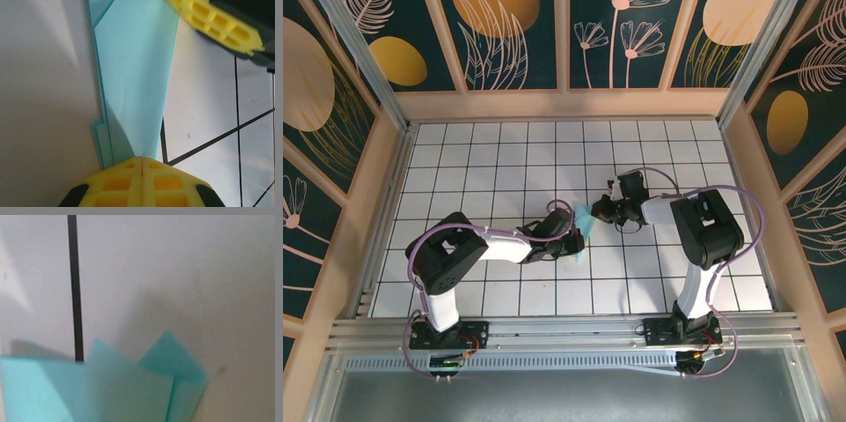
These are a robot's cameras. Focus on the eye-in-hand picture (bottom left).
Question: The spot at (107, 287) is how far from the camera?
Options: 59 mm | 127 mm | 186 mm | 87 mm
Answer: 87 mm

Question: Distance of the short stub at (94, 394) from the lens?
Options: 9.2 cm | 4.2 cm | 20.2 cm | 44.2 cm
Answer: 9.2 cm

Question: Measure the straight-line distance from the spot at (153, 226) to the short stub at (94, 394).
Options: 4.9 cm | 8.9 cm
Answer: 4.9 cm

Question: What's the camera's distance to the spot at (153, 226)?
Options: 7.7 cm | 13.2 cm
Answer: 7.7 cm

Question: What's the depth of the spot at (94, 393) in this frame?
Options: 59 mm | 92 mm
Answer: 92 mm

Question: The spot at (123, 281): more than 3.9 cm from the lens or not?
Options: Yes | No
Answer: Yes

